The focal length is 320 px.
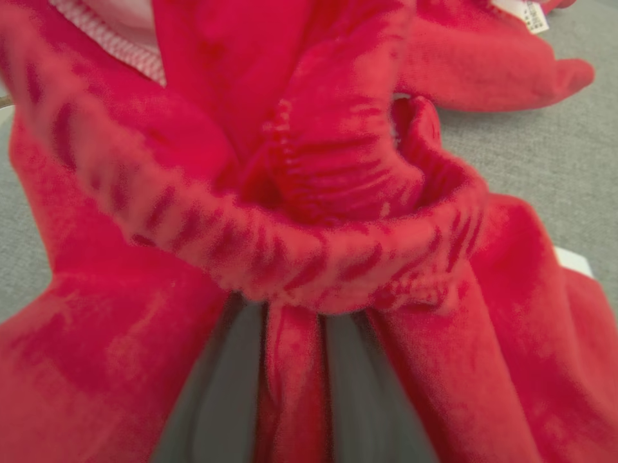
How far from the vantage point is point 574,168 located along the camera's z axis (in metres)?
0.120

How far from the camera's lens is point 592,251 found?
0.356ft

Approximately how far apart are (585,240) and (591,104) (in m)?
0.068

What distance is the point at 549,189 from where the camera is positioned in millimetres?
116

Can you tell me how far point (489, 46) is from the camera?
0.350 ft

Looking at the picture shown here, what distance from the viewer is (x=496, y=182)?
0.375 feet

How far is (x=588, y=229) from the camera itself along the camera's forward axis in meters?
0.111

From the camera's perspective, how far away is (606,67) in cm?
14.8

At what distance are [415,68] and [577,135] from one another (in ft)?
0.240

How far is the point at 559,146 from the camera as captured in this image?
12.4cm

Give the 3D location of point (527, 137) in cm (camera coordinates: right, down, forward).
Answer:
(8.3, -3.6, 12.3)

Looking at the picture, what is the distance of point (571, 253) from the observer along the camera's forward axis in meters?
0.107

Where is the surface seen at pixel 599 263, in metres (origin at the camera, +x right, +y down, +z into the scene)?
(0.095, 0.011, 0.107)

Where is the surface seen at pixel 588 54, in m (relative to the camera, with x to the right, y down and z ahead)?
(0.133, -0.084, 0.150)
